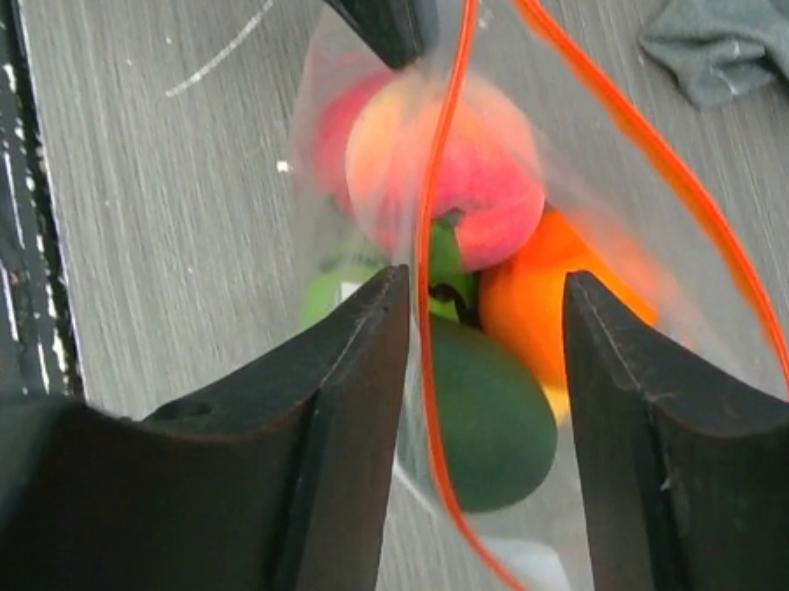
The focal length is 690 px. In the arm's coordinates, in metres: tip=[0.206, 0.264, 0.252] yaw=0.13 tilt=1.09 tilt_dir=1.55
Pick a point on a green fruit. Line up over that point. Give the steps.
Green fruit: pixel (494, 411)
Spot straight below the gripper: (369, 316)
Error right in the image ≈ 0.032 m
Error up in the image ≈ -0.038 m
Image right, in the arm's axes = (cos(yaw), sin(yaw)) = (cos(0.13), sin(0.13)) = (0.992, 0.130)
Image up, in the arm's axes = (-sin(yaw), cos(yaw)) = (-0.130, 0.992)
Move = error right * image right + error up * image up = 0.032 * (0.992, 0.130) + (-0.038) * (-0.130, 0.992) = (0.037, -0.034) m
New position = tip + move = (0.206, 0.264) + (0.037, -0.034) = (0.243, 0.230) m
Length of the move = sqrt(0.037^2 + (-0.034)^2) = 0.050 m
Lined up before moving (within 0.02 m)? 0.050 >= 0.02, so no
